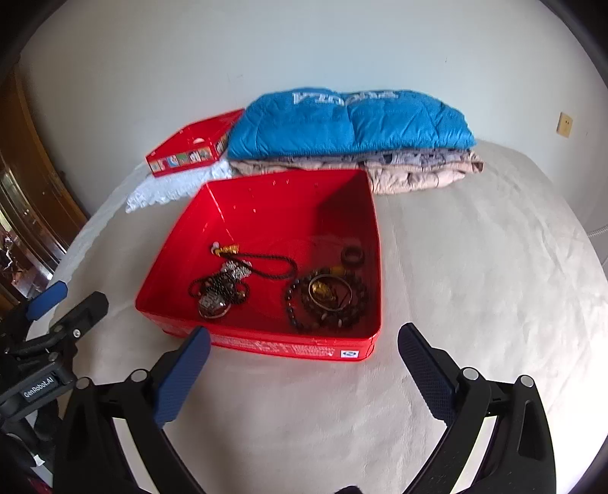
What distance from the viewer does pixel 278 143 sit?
1.234ft

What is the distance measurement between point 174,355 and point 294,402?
0.501ft

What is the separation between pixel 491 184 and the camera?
0.35 meters

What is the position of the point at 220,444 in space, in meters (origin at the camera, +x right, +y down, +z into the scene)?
(-0.081, 0.181, 0.164)

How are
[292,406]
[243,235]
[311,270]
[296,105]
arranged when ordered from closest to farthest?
[292,406]
[311,270]
[243,235]
[296,105]

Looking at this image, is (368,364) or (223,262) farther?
(223,262)

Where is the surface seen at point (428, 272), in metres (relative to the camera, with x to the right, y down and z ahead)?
(0.150, 0.016, 0.254)

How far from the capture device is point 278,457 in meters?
0.15

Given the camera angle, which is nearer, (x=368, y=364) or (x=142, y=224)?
(x=368, y=364)

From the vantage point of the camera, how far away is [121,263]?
0.35 metres

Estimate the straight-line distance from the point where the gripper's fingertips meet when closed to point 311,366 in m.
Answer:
0.10

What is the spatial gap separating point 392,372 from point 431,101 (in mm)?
481

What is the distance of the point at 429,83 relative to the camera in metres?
0.43

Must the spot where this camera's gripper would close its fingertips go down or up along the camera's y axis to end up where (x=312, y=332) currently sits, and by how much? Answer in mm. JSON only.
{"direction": "down", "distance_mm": 38}

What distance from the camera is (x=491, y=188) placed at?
0.34 meters

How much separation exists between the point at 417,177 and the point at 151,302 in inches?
16.75

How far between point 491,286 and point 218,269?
36.2 centimetres

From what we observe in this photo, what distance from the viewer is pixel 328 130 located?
35.4cm

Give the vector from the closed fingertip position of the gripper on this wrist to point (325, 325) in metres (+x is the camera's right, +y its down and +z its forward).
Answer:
(0.021, 0.032, 0.103)

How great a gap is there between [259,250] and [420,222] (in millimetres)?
233

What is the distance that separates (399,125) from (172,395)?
0.42 metres

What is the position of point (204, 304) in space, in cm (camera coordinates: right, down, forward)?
(-11.7, 5.3, 25.3)

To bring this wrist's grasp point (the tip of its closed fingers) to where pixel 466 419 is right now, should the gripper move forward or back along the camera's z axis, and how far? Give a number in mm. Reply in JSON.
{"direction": "back", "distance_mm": 87}

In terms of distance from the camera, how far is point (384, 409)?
0.17 metres

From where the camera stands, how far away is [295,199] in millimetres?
348

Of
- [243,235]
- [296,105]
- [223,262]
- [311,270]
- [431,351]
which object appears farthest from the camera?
[296,105]

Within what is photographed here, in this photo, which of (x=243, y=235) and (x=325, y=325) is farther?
(x=243, y=235)
